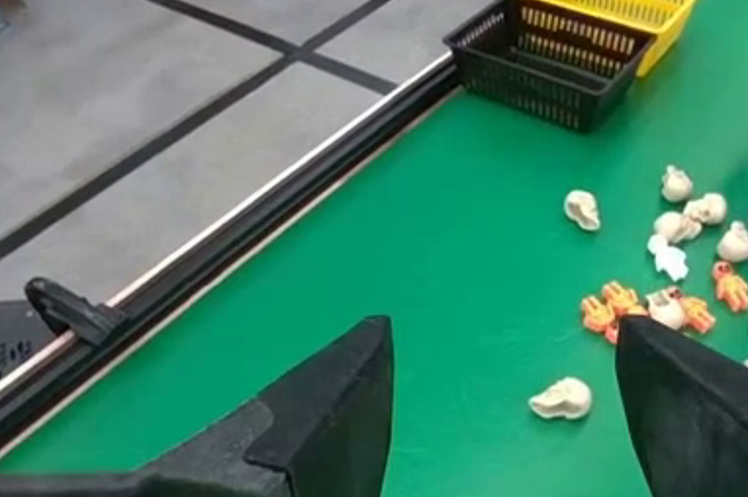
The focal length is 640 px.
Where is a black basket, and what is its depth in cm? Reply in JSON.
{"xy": [529, 44], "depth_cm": 60.1}
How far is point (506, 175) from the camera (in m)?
0.489
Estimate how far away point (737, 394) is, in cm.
7.4
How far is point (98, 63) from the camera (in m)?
2.059
